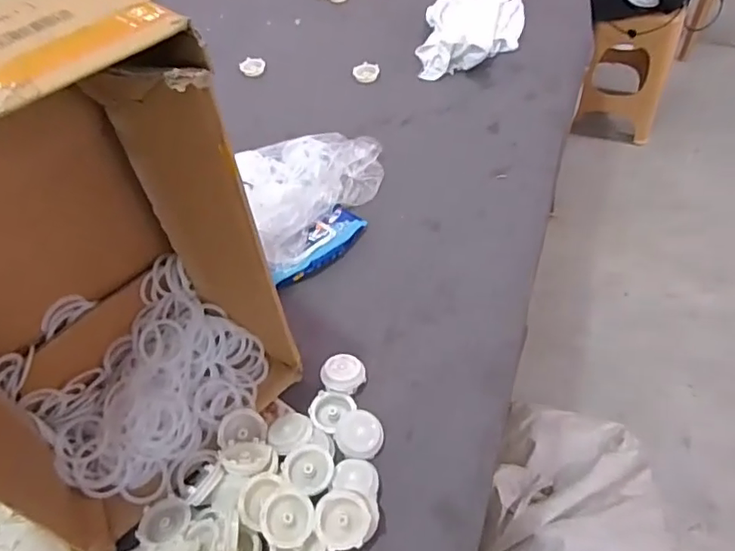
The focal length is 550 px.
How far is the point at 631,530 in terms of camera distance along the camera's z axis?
112.2 cm

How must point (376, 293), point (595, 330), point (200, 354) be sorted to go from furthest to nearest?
point (595, 330), point (376, 293), point (200, 354)

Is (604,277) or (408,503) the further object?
(604,277)

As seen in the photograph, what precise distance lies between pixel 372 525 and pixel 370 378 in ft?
0.65

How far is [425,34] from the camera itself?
136.2 centimetres

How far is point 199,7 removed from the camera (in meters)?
1.53

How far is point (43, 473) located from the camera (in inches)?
23.23

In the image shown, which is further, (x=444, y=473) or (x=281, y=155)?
(x=281, y=155)

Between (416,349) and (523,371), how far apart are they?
0.96 meters

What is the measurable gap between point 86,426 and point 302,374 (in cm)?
27.6

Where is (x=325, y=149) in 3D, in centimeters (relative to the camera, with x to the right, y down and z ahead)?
(-7.8, -23.0, 100.3)

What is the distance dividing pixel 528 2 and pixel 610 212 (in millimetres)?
937

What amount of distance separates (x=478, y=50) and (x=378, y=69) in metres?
0.23

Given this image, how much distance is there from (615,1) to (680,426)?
1377mm

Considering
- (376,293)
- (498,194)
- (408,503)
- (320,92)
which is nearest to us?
(408,503)

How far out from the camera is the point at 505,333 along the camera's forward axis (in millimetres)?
794

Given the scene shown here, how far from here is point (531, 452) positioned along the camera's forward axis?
4.044 ft

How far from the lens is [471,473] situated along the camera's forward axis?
659 mm

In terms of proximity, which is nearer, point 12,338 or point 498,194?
point 12,338

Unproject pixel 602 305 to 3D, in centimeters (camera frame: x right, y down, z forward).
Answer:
(72.7, 9.2, 173.8)

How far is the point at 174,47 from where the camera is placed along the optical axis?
40.9 centimetres

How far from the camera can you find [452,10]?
4.510 ft

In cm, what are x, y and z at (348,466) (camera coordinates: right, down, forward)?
(-2.3, 22.7, 66.3)
